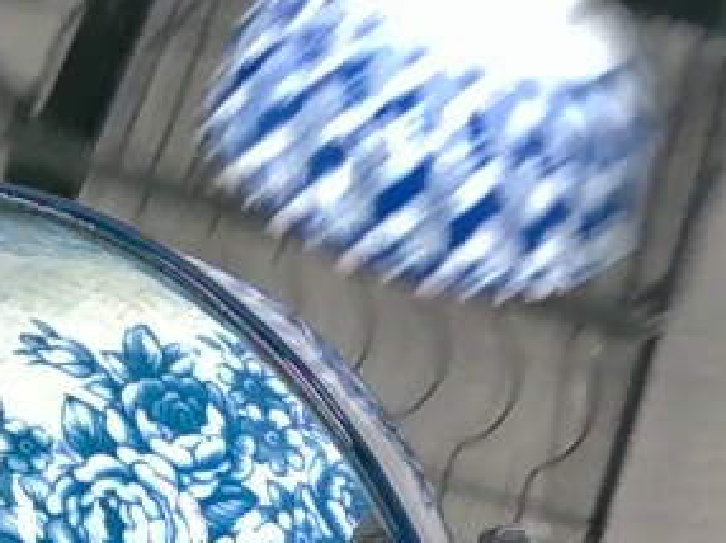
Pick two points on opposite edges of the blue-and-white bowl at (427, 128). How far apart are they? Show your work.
Actual size ≈ 10.4 cm
Opposite edges: (234, 35), (652, 160)
Size in the image = √((652 - 234)² + (160 - 35)²) = 436 px
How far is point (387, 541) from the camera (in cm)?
12.9
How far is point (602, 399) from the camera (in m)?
0.495
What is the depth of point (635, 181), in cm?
26.6
